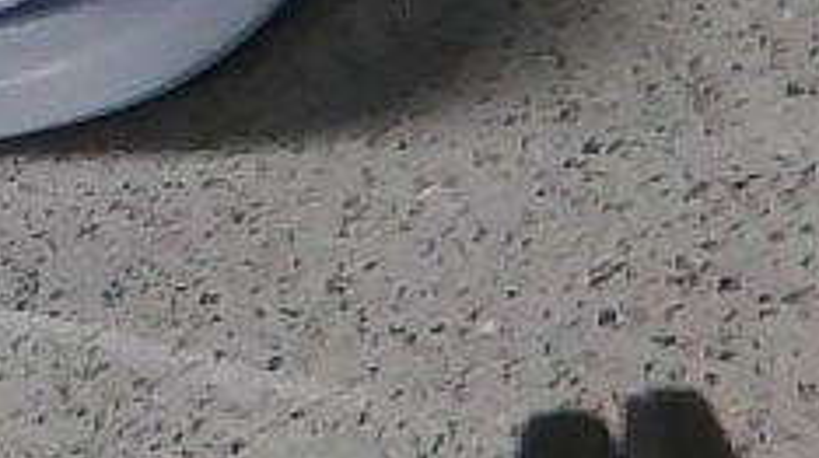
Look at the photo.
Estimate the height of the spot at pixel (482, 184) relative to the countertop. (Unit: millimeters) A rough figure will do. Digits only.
0
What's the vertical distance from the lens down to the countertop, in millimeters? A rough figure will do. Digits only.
167
